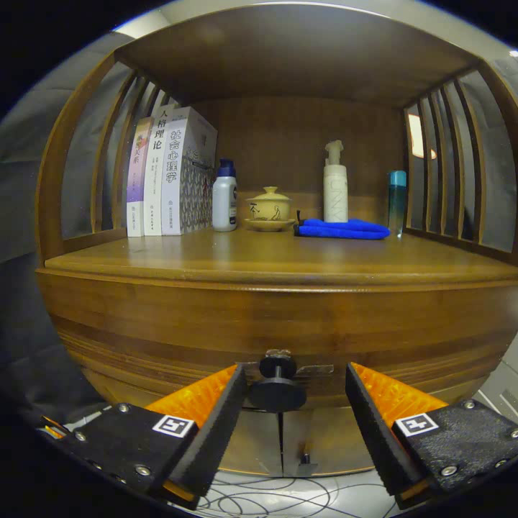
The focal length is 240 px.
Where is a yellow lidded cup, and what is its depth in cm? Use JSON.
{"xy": [269, 208], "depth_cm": 41.1}
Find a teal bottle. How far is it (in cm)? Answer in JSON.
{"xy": [397, 198], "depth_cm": 44.3}
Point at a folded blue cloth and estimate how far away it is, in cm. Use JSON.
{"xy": [342, 229], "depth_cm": 37.5}
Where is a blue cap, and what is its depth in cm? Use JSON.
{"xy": [226, 169], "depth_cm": 38.3}
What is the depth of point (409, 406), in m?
0.08
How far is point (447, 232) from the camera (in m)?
0.34
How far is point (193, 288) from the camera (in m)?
0.13
